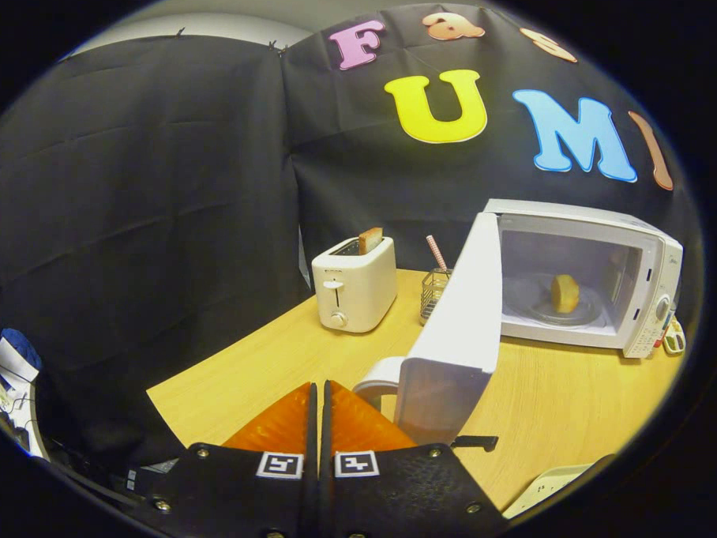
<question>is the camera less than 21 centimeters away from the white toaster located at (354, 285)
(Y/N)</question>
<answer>N</answer>
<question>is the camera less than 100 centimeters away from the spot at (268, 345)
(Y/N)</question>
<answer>Y</answer>
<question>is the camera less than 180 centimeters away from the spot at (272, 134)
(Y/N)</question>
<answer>Y</answer>
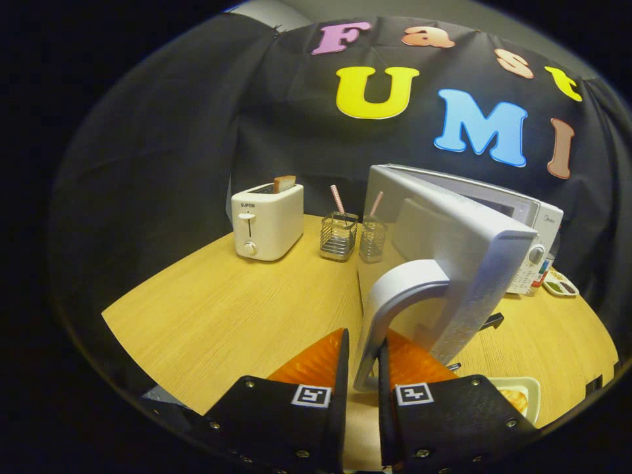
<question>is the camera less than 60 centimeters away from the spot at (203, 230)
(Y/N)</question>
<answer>N</answer>
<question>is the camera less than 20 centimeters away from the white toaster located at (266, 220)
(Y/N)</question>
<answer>N</answer>
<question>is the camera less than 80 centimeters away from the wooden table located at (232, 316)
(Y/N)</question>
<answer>Y</answer>
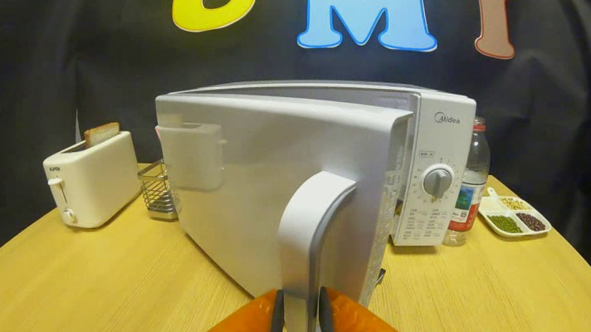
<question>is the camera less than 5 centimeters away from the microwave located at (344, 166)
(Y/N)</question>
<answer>N</answer>
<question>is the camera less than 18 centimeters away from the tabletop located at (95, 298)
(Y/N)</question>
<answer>N</answer>
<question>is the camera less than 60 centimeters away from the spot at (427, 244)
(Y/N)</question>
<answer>Y</answer>
